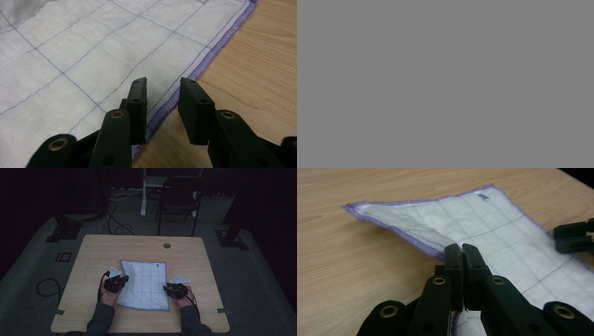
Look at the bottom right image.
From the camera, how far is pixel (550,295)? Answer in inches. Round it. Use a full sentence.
The estimated depth of pixel (550,295) from the camera is 7 in.
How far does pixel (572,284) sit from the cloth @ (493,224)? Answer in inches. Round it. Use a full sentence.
As the crow flies, the cloth @ (493,224) to pixel (572,284) is 5 in.
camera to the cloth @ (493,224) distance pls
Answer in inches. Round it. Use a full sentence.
The cloth @ (493,224) sits 10 in from the camera.
